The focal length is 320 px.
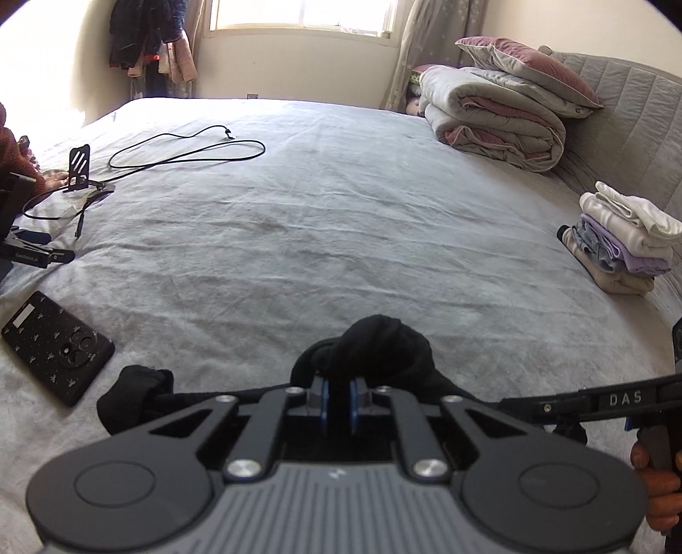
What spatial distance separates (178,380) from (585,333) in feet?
1.502

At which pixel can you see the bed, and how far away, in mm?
(341, 222), 426 mm

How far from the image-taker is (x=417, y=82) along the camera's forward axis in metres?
1.713

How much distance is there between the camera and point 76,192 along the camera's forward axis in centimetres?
42.8

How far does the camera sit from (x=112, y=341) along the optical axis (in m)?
0.226

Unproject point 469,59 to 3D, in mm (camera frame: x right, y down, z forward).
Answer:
(1012, -1835, 1751)

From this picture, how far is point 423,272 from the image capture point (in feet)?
1.202

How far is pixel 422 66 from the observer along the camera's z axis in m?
1.690

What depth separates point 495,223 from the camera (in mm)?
512

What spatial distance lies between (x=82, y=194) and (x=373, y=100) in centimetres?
223.2

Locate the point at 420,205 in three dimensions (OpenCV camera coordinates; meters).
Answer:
(0.142, -0.159, 0.510)

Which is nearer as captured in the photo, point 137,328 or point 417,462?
point 417,462

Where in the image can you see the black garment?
(375, 345)

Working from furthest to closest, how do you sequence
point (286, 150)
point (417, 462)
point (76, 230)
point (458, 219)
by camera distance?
1. point (286, 150)
2. point (458, 219)
3. point (76, 230)
4. point (417, 462)

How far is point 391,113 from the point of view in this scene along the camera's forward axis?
4.064ft

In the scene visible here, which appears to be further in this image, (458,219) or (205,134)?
(205,134)

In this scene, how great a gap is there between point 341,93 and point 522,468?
2.537 meters

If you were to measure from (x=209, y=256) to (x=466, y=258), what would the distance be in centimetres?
32.7

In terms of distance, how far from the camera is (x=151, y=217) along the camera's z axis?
1.248ft
